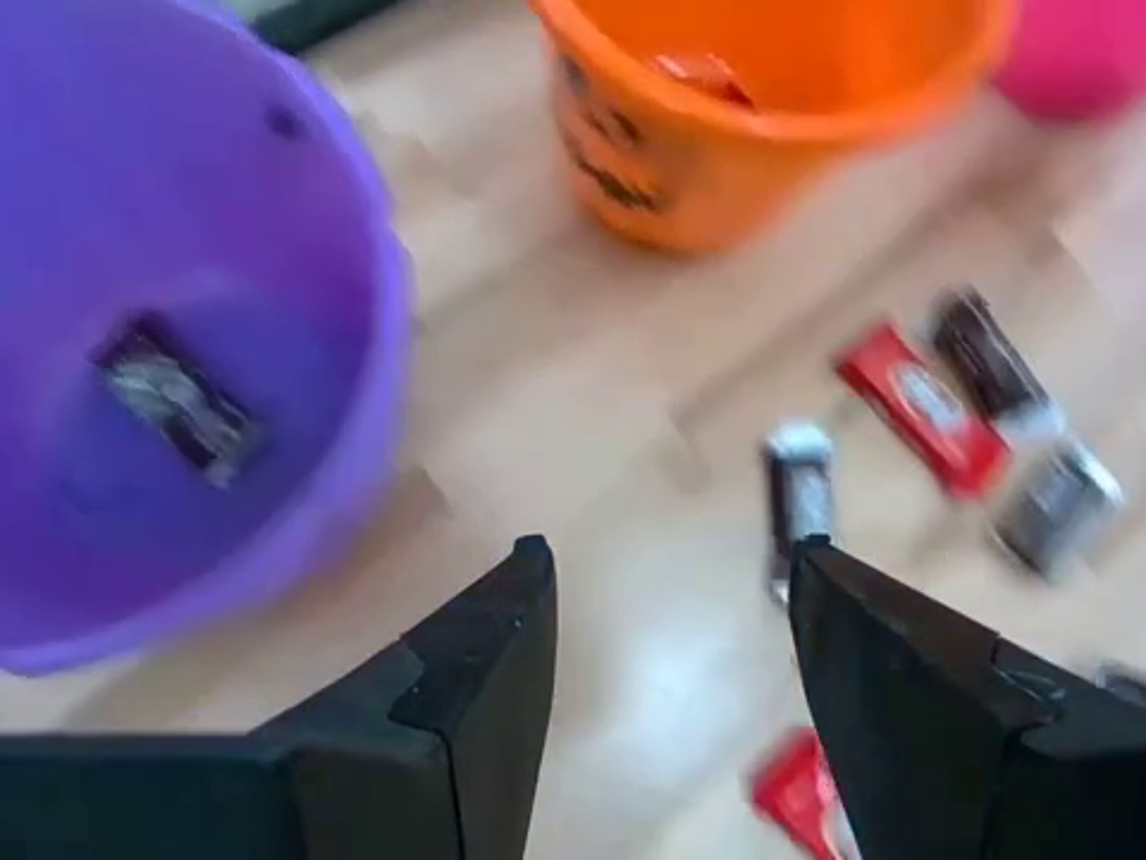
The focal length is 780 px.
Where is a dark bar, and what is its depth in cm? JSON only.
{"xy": [182, 402], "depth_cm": 29.1}
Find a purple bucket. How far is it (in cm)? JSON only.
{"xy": [99, 359], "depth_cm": 29.2}
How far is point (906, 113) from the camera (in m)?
0.226
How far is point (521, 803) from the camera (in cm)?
8.4
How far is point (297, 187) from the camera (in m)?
0.240
